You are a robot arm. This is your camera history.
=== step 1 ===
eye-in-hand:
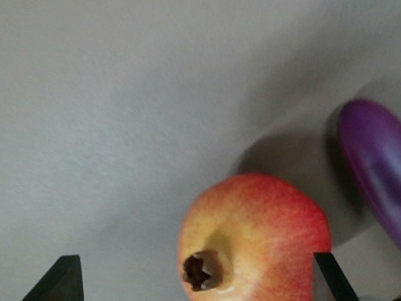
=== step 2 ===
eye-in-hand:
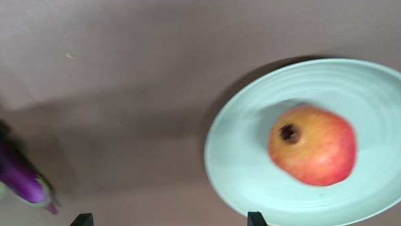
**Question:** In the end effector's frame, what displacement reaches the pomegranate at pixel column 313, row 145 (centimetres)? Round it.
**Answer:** right by 12 centimetres; up by 3 centimetres; forward by 6 centimetres

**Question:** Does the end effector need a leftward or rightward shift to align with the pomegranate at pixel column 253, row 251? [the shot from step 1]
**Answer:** right

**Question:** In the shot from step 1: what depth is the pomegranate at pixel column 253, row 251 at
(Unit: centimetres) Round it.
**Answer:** roughly 17 centimetres

